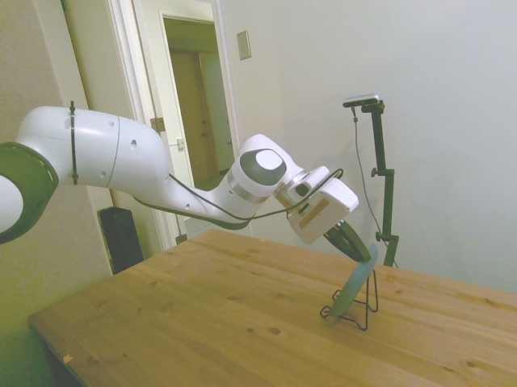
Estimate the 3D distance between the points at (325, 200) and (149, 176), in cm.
32.4
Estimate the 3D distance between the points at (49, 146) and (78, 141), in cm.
3.3
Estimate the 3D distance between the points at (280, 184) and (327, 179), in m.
0.094
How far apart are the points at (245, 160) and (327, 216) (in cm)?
19.9
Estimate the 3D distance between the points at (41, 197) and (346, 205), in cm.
46.0
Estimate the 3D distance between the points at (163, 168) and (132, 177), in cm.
5.0
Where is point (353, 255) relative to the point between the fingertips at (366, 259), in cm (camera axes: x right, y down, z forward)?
-2.5, -0.6, 0.4
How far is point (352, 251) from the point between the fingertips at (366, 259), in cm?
3.1
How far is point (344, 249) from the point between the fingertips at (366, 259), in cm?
4.6
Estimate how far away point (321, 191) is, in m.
0.588
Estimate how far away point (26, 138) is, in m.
0.393
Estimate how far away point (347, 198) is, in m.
0.579
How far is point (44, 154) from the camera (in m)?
0.395
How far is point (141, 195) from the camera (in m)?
0.507
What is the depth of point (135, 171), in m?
0.454
